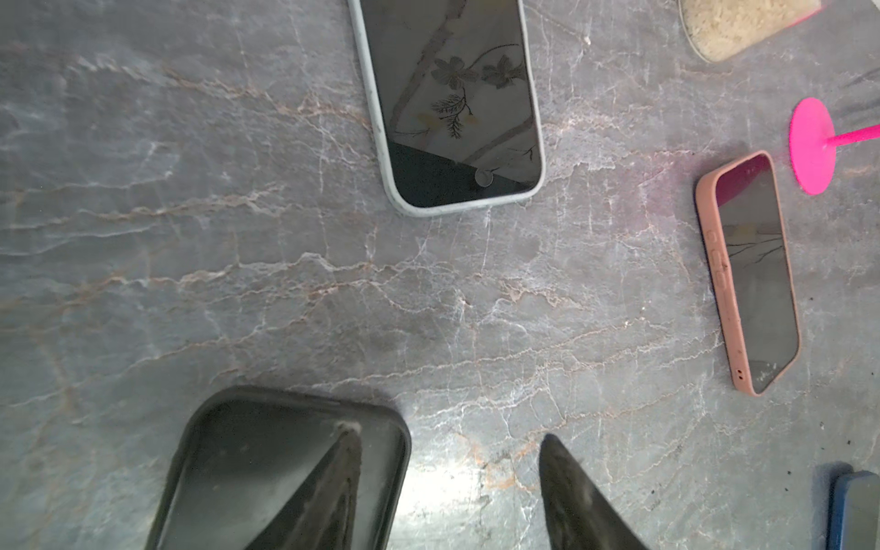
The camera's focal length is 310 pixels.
the salmon phone case seen at (707, 201) horizontal side vs hand: right
the salmon phone case seen at (707, 201) offset from the fingertips along pointing direction: 12.6 centimeters
vertical fingertip jog to the salmon phone case seen at (707, 201) in wrist frame: up: 3.8 centimeters
